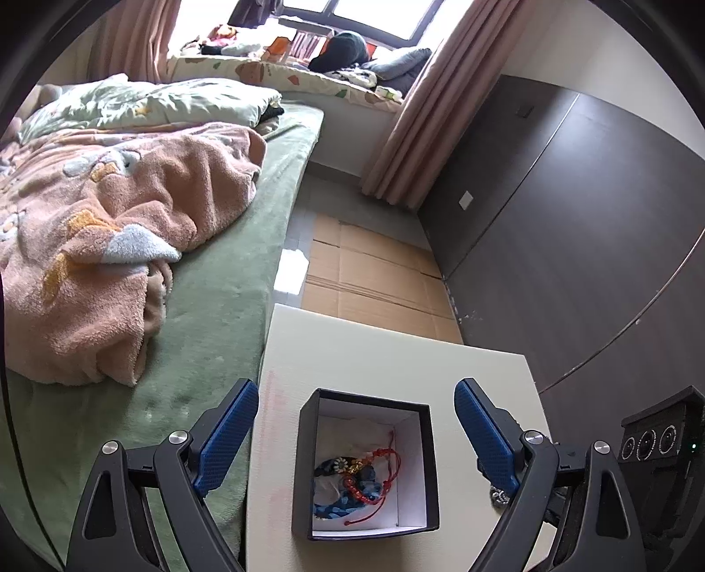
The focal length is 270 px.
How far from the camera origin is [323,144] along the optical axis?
1.41m

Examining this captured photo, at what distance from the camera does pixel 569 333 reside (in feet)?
1.99

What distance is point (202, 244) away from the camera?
0.31 m

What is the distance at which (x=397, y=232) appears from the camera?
1472mm

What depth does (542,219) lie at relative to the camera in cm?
77.1

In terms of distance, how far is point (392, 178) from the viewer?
145.8cm

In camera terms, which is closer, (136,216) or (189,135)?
(136,216)

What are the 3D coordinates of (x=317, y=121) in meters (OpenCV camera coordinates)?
(-0.159, -0.803, 0.973)

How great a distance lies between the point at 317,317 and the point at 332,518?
0.21 metres

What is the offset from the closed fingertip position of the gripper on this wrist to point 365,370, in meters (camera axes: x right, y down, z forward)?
(0.012, 0.035, 0.160)

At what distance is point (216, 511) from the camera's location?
0.14 m

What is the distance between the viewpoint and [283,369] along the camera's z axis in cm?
25.2

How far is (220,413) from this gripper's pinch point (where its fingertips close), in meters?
0.07

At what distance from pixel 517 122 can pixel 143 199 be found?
1.43 metres

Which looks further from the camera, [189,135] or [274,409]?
[189,135]

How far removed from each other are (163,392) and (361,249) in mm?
1114

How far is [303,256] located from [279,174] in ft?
1.81

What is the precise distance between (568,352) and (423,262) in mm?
891

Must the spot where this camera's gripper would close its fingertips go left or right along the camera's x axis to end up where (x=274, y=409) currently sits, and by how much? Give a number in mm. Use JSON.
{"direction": "left", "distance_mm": 72}

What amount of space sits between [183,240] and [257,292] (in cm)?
11.2

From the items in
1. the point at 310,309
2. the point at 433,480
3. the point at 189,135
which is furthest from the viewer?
the point at 310,309

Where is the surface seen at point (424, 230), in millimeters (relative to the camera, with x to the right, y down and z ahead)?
(438, -477, 1623)

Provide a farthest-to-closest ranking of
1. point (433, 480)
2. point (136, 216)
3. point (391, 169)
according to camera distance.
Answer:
point (391, 169)
point (136, 216)
point (433, 480)

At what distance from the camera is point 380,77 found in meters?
1.22

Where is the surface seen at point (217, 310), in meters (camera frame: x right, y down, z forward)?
(-0.145, 0.005, 0.262)

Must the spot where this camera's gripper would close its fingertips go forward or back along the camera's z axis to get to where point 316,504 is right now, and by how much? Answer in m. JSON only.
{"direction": "forward", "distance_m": 0.042}

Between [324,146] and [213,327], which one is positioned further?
[324,146]
